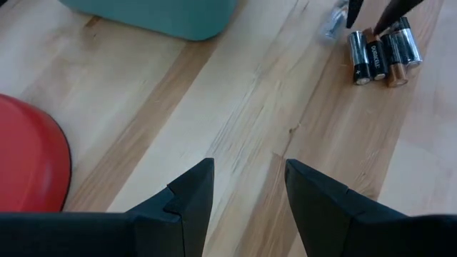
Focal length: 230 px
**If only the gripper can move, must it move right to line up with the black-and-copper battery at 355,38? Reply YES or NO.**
YES

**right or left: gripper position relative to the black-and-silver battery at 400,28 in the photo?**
left

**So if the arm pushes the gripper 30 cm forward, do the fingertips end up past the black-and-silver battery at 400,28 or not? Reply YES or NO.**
YES

